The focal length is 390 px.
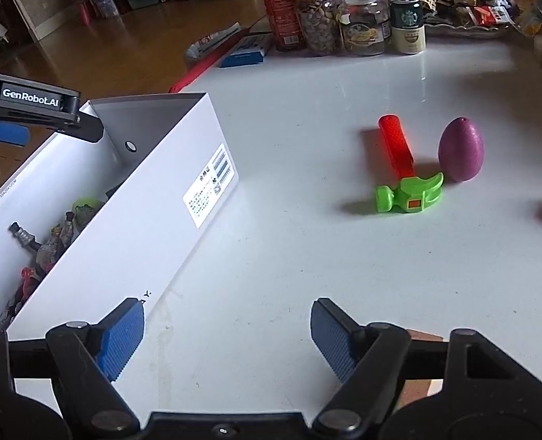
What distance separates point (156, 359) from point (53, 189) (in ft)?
0.861

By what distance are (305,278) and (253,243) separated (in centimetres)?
6.9

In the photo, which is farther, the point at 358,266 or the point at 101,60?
the point at 101,60

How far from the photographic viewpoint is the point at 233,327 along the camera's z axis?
1.053 ft

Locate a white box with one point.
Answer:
(141, 210)

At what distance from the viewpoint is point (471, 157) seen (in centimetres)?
33.3

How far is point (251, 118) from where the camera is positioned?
542 mm

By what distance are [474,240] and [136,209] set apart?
29.9cm

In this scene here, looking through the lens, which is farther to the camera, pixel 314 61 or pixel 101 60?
pixel 101 60

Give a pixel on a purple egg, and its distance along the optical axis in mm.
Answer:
(461, 147), 333 mm

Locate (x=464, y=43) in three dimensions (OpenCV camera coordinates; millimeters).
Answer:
(344, -301, 565)

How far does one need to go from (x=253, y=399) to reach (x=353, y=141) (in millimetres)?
313

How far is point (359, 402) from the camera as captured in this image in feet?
0.207

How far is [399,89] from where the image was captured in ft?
1.675

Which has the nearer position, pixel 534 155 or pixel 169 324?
pixel 169 324

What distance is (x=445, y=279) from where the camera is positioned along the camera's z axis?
30.3cm

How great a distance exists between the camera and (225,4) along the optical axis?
213.6 cm

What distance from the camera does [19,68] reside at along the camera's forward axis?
2805 mm

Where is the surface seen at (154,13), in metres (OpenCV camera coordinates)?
(-0.836, -1.551, 2.515)
